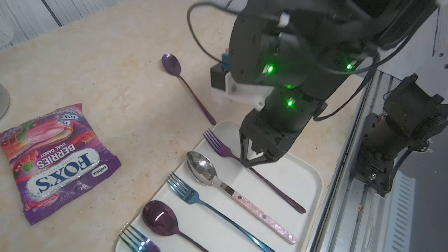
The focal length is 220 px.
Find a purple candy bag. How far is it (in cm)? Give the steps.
Position in the image: (61, 162)
Opposite edges: (30, 120), (77, 197)
Span in pixels = sqrt((77 - 30)^2 + (197 - 120)^2) = 90 px
True span: about 13.5 cm
Depth = focal length * true span / span in pixels = 220 * 13.5 / 90 = 33.0 cm
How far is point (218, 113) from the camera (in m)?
0.437
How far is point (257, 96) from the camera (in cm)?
27.5
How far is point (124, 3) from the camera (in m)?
0.614
